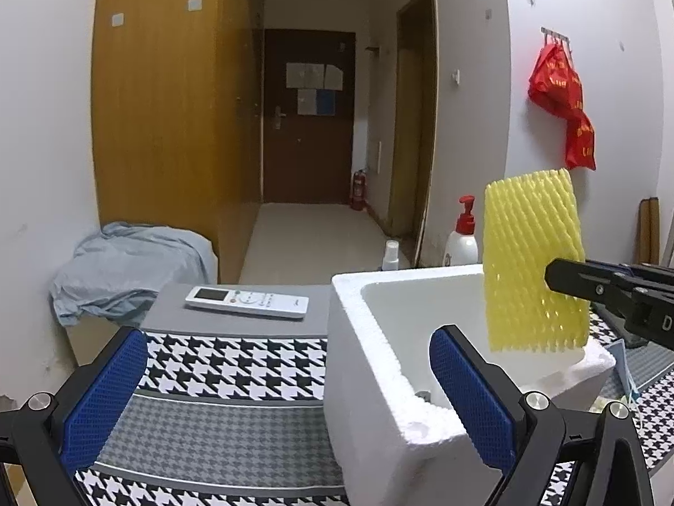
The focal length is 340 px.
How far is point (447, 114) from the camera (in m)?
1.82
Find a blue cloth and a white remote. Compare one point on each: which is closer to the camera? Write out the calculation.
Blue cloth: at (116, 273), depth ≈ 111.7 cm
White remote: at (209, 298), depth ≈ 52.2 cm
Compare the depths: 52.2 < 111.7
Closer: white remote
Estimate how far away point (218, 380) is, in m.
0.37
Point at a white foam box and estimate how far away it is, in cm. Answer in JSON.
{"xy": [416, 477], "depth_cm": 12.8}
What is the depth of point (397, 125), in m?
2.71
